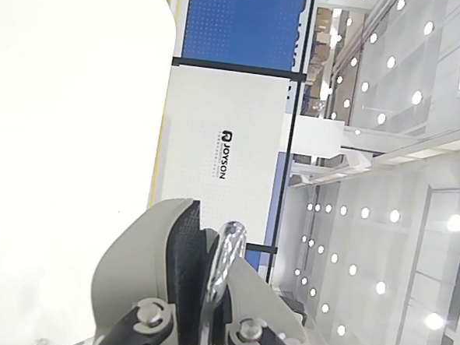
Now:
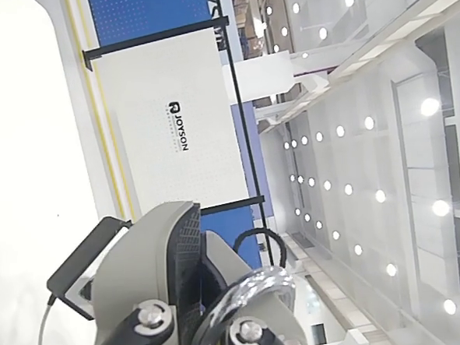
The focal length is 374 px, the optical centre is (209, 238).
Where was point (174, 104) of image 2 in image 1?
[227, 133]
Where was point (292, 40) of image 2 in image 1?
[350, 114]
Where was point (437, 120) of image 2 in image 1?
[459, 238]
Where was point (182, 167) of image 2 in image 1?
[212, 192]
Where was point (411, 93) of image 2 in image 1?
[443, 204]
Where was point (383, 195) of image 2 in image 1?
[383, 287]
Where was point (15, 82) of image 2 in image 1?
[135, 81]
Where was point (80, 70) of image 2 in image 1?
hidden
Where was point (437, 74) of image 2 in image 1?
out of view
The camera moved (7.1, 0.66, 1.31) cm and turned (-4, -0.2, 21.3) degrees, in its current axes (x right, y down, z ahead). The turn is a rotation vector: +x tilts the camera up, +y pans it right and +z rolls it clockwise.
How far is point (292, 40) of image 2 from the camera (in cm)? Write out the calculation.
In image 1: (350, 114)
Lens distortion: small
With the camera's turn undone = (350, 114) rotated by (4, 0.2, -21.3) degrees = (294, 40)
Parallax in x = 294 - 292 = 2 px, too small to triangulate
Estimated depth ≈ 703.3 cm
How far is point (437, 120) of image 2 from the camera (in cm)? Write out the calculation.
In image 1: (459, 238)
Lens distortion: too large to triangulate
Estimated depth ≈ 496.1 cm
